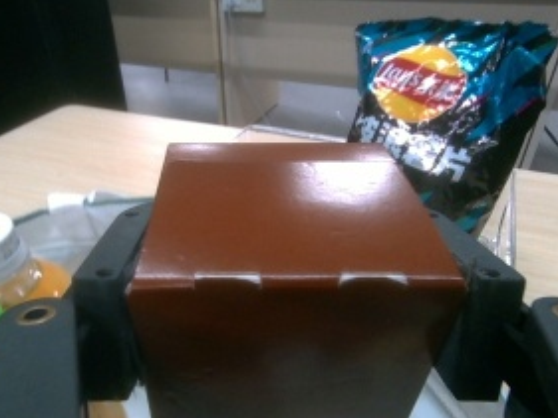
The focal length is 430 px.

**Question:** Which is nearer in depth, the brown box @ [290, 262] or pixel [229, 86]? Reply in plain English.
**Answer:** Measured from the camera, the closer of the brown box @ [290, 262] and pixel [229, 86] is the brown box @ [290, 262].

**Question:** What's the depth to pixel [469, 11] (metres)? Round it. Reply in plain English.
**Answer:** The range from the camera to pixel [469, 11] is 1.4 m.

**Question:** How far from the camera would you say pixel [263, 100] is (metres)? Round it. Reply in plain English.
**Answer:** Along the camera's viewing axis, pixel [263, 100] is 2.1 m out.

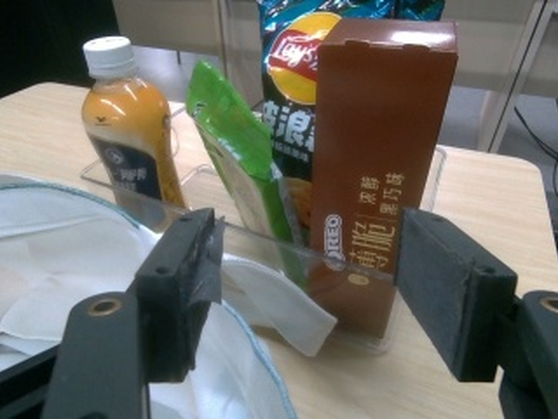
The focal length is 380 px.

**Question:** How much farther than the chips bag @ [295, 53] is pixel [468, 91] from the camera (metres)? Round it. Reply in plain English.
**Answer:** In this image, pixel [468, 91] is behind the chips bag @ [295, 53] by roughly 2.0 m.

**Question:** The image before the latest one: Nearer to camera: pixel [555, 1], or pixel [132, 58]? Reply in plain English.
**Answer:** Between pixel [555, 1] and pixel [132, 58], the lens is nearest to pixel [555, 1].

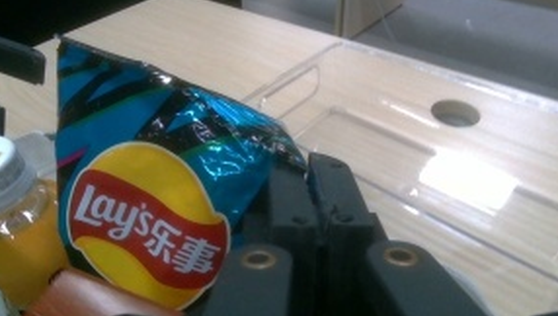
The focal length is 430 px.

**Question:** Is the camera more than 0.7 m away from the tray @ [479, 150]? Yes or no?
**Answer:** no

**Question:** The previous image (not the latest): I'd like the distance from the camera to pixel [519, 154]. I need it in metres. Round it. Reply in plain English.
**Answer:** In camera coordinates, pixel [519, 154] has a depth of 1.7 m.

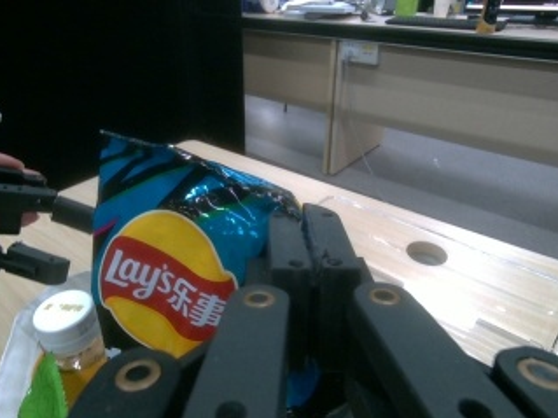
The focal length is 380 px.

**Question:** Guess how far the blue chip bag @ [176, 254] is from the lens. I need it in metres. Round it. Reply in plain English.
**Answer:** The camera is separated from the blue chip bag @ [176, 254] by 0.1 m.

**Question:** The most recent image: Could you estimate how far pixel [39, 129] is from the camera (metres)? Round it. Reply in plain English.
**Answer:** The range from the camera to pixel [39, 129] is 1.2 m.

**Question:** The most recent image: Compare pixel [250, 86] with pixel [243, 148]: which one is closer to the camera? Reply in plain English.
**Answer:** Between pixel [250, 86] and pixel [243, 148], the one closer to the camera is pixel [243, 148].

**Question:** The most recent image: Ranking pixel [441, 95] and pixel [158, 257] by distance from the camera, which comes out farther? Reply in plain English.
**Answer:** Of pixel [441, 95] and pixel [158, 257], the one with the larger depth is pixel [441, 95].

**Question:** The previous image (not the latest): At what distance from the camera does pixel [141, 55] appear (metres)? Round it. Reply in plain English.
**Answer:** The distance between the lens and pixel [141, 55] is 0.6 m.

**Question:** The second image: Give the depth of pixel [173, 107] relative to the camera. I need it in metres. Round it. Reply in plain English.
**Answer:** The depth of pixel [173, 107] is 0.6 m.

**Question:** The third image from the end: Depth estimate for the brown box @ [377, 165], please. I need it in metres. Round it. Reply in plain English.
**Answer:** The distance between the lens and the brown box @ [377, 165] is 0.2 m.

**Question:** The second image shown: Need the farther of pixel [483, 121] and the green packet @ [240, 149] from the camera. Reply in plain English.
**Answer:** Between the green packet @ [240, 149] and pixel [483, 121], the one that lies farther from the camera is pixel [483, 121].

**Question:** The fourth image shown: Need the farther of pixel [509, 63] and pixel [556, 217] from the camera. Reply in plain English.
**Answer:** Of pixel [509, 63] and pixel [556, 217], the one with the larger depth is pixel [556, 217].

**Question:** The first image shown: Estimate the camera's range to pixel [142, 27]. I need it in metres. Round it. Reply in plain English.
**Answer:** The range from the camera to pixel [142, 27] is 1.8 m.

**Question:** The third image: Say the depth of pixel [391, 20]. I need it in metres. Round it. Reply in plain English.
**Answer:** Pixel [391, 20] has a depth from the camera of 2.1 m.

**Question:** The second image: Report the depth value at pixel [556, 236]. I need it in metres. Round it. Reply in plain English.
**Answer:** The scene depth at pixel [556, 236] is 1.2 m.

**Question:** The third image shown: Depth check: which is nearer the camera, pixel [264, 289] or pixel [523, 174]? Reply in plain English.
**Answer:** Of pixel [264, 289] and pixel [523, 174], the camera is closer to pixel [264, 289].

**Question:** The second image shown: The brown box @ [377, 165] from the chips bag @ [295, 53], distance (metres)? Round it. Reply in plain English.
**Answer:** Taking depth into account, the brown box @ [377, 165] and the chips bag @ [295, 53] are 0.1 m apart.

